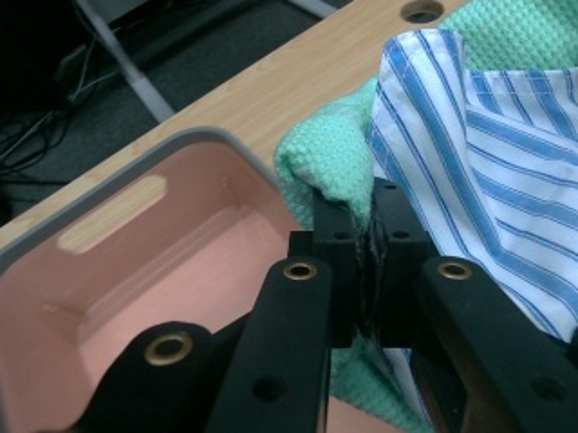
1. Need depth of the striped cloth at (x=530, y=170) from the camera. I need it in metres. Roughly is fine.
0.10 m
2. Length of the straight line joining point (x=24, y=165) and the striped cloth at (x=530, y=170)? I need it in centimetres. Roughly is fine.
178 cm
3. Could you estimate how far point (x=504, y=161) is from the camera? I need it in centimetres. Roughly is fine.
11 cm
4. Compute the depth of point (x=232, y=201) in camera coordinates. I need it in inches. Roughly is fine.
13 in
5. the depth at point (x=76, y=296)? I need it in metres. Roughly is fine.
0.31 m
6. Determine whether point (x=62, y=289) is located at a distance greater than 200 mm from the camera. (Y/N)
Y
